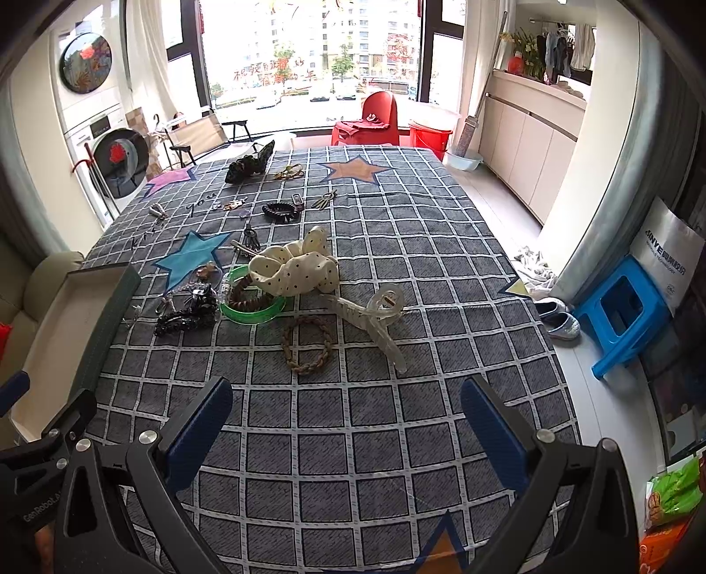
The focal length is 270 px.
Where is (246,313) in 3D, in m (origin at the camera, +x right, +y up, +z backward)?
(-0.095, -0.011, -0.248)

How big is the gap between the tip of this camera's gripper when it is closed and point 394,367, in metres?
0.117

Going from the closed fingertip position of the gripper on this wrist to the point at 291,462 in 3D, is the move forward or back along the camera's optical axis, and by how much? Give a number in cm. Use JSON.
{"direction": "forward", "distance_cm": 5.4}

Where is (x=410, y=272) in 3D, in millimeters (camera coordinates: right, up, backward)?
(76, 34, -308)

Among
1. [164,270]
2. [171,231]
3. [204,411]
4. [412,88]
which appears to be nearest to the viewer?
[204,411]

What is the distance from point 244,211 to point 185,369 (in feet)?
0.884

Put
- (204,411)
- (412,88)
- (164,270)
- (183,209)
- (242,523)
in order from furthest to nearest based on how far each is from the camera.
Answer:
1. (412,88)
2. (183,209)
3. (164,270)
4. (242,523)
5. (204,411)

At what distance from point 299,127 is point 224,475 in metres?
2.347

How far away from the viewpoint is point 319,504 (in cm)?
16.2

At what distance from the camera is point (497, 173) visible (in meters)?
1.603

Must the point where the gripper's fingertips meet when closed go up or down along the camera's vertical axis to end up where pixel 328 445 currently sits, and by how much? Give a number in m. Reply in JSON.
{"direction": "down", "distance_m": 0.076}

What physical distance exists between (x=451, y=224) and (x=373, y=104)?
1686 mm

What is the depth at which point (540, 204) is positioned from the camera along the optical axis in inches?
48.07

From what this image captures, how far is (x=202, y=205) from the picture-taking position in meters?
0.434

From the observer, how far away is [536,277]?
106.5cm

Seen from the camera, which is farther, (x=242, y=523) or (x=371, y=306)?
(x=371, y=306)

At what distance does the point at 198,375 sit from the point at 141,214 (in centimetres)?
45.1

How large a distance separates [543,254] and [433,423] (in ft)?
4.495

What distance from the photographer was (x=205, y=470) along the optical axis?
0.173 meters

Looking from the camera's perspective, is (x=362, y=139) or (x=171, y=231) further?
(x=362, y=139)

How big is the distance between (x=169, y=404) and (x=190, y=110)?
2.332 metres

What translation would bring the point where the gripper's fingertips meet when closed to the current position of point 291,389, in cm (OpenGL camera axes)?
(-4.8, -3.9, -9.5)

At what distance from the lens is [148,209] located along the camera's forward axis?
45.5 centimetres

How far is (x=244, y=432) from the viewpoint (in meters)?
0.198

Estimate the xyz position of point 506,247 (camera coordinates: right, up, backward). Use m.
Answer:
(0.838, 0.286, -1.214)

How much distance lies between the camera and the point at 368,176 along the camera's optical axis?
473 mm
